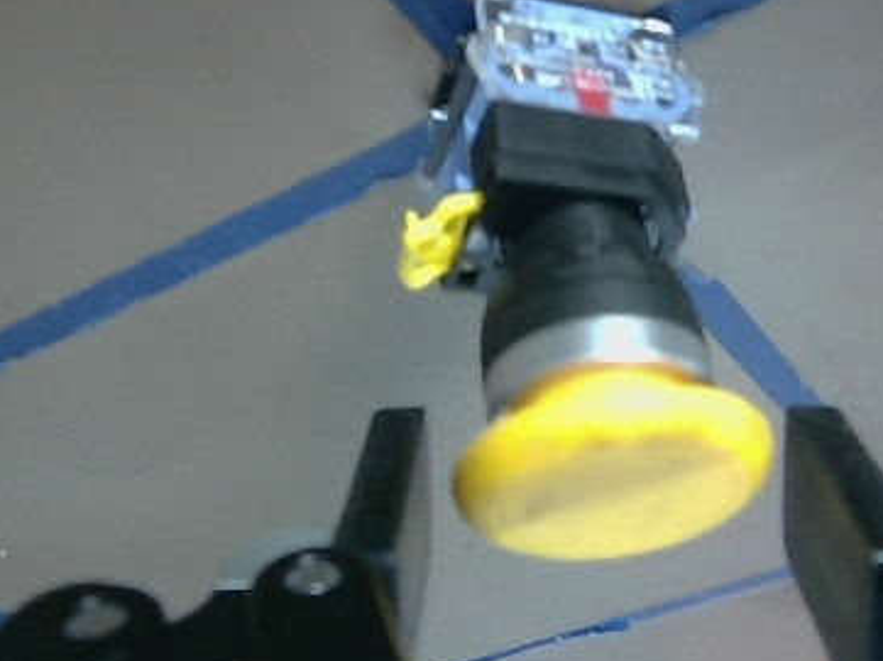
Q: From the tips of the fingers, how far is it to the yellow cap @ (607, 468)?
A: 0.9 cm.
